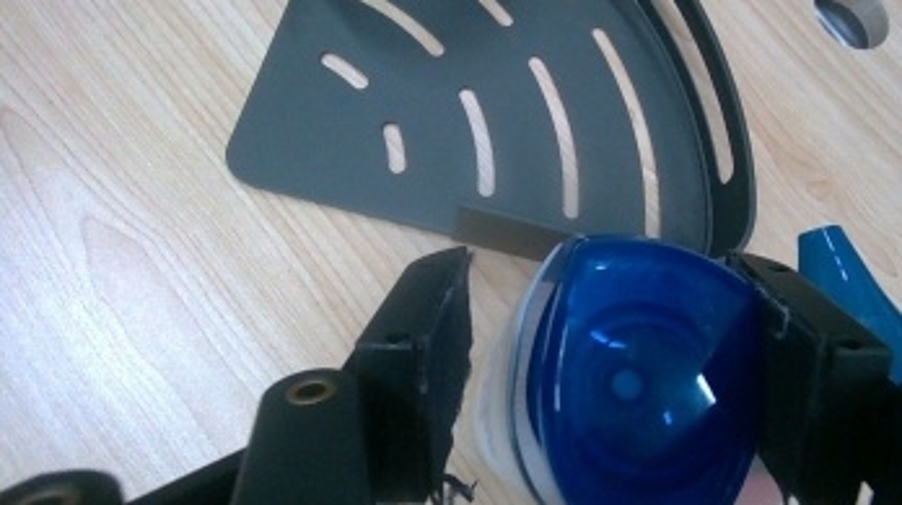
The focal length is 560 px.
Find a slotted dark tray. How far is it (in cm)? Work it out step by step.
Location: (307, 154)
Endpoints: (244, 107), (740, 107)
Size in the image = 740 - 244 = 496 px
Actual size ≈ 22.0 cm
Depth = focal length · actual size / size in the image = 560 · 22.0 / 496 = 24.8 cm
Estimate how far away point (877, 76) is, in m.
0.325
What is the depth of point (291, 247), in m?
0.235
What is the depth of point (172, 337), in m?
0.217
